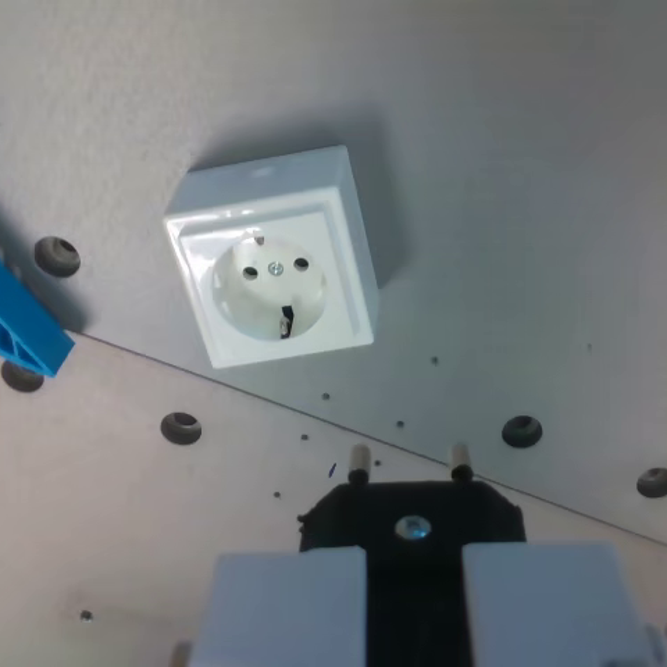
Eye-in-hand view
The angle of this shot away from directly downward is 29 degrees.
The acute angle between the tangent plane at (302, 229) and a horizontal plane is 4 degrees.
